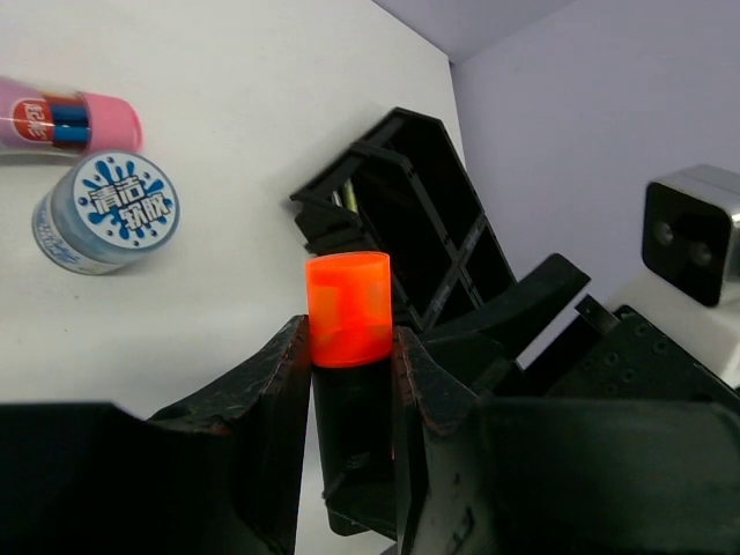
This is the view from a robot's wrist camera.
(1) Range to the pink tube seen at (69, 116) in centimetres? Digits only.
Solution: 27.7
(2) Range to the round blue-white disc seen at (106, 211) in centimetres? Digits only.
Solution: 25.7
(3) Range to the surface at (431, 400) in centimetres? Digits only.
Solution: 8.1
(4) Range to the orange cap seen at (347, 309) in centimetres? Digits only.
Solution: 13.3
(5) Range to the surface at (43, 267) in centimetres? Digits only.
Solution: 28.7
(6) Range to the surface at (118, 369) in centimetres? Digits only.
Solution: 31.0
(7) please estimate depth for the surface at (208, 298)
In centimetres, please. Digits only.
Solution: 37.2
